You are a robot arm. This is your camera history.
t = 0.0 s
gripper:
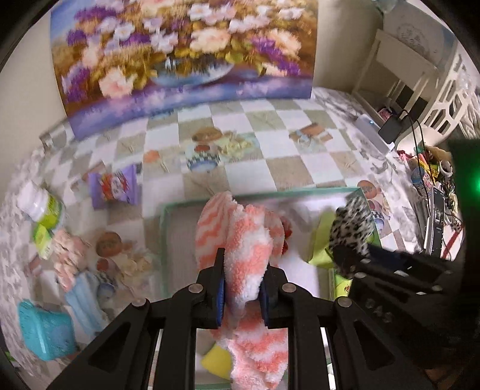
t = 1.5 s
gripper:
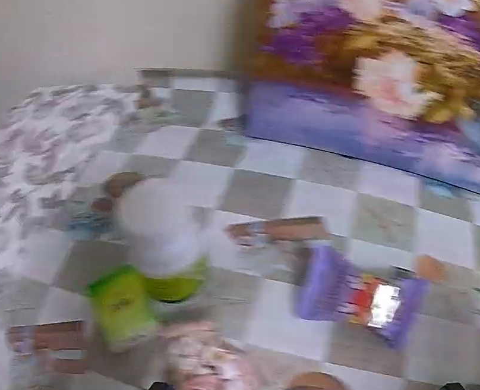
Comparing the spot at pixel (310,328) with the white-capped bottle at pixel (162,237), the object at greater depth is the spot at pixel (310,328).
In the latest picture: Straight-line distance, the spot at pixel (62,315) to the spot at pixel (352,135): 346 mm.
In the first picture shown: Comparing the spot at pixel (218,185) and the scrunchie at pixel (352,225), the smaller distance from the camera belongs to the scrunchie at pixel (352,225).
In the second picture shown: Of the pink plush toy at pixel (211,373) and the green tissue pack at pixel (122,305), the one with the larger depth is the green tissue pack.
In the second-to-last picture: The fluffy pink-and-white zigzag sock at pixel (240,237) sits 92 mm from the camera.
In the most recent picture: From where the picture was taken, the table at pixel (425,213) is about 344 mm away.
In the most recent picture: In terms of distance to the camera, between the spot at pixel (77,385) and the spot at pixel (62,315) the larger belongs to the spot at pixel (62,315).
